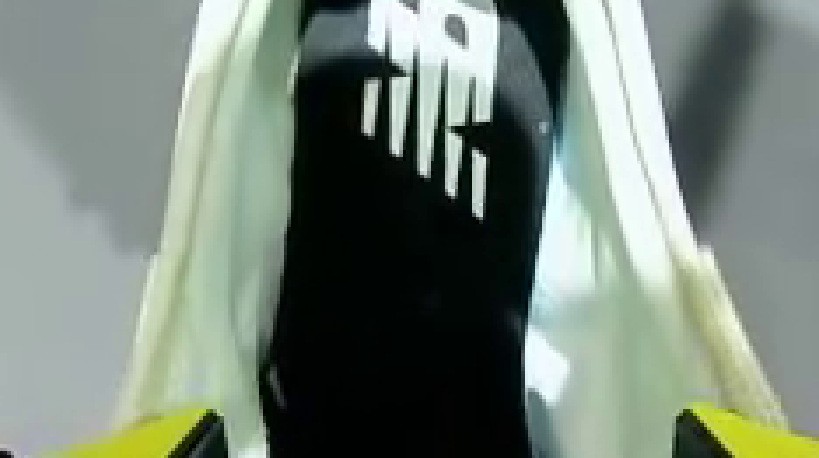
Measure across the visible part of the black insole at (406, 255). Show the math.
True size: about 5.5 cm
Edge pixels: (285, 255), (537, 255)
Size in the image = 537 - 285 = 252 px
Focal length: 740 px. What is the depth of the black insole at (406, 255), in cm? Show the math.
Distance from the camera = focal length * true size / size in the image = 740 * 5.5 / 252 = 16.2 cm
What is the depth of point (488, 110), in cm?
16.1
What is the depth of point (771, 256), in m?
0.219
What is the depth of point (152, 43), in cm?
19.6
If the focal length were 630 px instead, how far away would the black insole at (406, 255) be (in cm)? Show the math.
Distance from the camera = focal length * true size / size in the image = 630 * 5.5 / 252 = 13.8 cm
